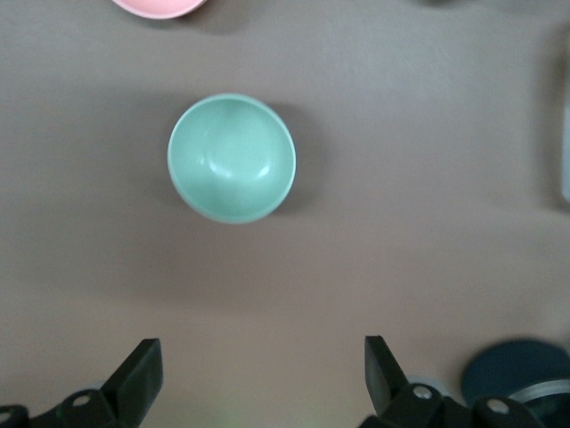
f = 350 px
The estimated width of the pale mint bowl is 136 mm.
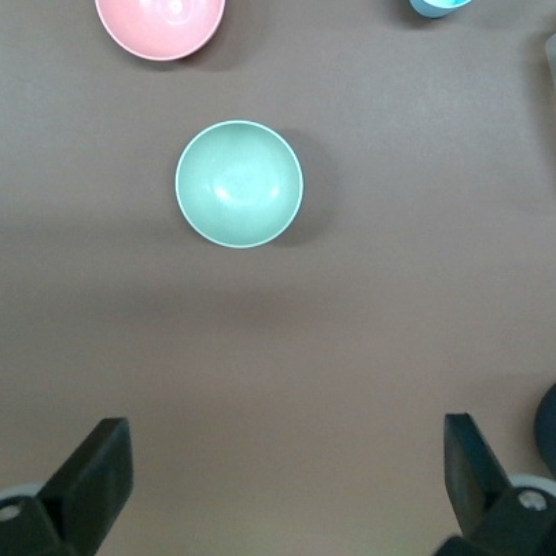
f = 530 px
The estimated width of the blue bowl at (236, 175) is 137 mm.
